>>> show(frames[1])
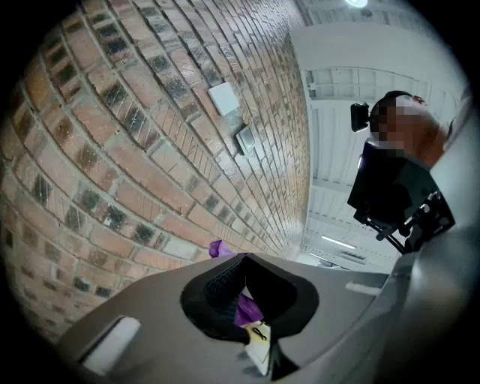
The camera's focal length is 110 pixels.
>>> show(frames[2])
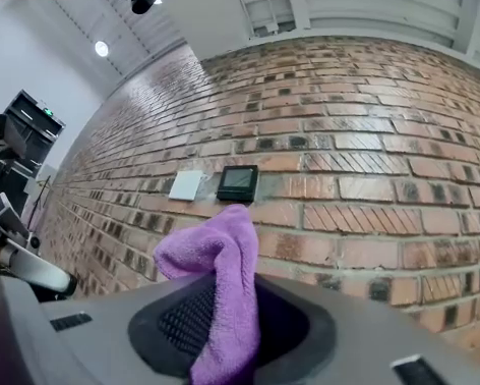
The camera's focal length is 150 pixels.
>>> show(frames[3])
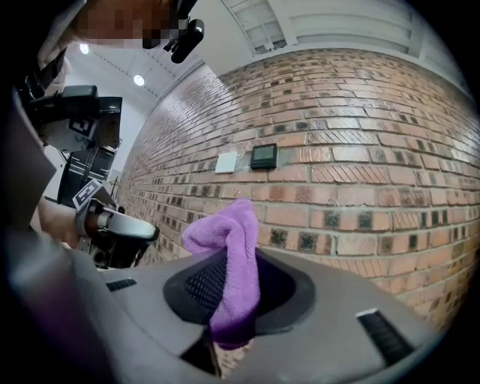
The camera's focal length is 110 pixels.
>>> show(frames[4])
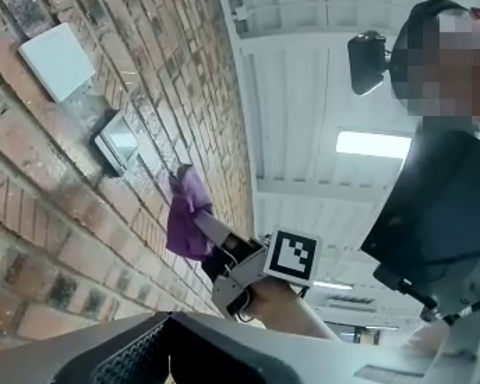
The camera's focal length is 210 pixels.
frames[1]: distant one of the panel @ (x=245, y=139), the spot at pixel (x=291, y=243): The spot at pixel (x=291, y=243).
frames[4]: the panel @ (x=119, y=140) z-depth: 30.8 centimeters.
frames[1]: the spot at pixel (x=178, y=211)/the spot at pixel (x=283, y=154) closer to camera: The spot at pixel (x=178, y=211).
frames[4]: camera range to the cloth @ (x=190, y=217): 33.2 centimeters.
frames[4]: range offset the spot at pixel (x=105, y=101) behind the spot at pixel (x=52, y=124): 9.0 centimeters.
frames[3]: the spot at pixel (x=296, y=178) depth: 30.5 centimeters.
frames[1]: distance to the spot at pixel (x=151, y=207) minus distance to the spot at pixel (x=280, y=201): -59.8 centimeters.
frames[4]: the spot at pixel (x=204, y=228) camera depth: 31.9 centimeters.
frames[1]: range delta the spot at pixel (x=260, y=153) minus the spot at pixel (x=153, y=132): 30.8 centimeters.
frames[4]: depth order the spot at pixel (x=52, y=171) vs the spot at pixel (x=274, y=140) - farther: The spot at pixel (x=274, y=140).
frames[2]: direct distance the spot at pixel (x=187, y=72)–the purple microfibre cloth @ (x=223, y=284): 135.4 centimeters.
